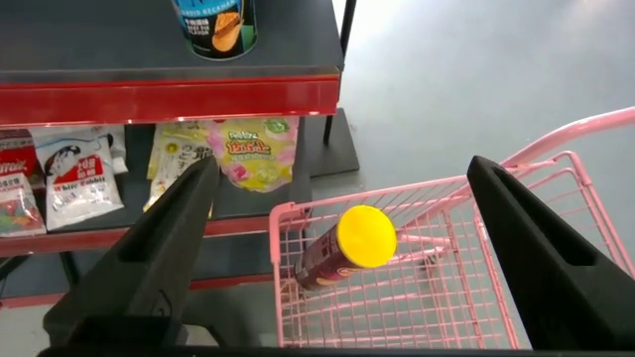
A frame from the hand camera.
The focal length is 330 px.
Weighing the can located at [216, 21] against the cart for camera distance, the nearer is the can.
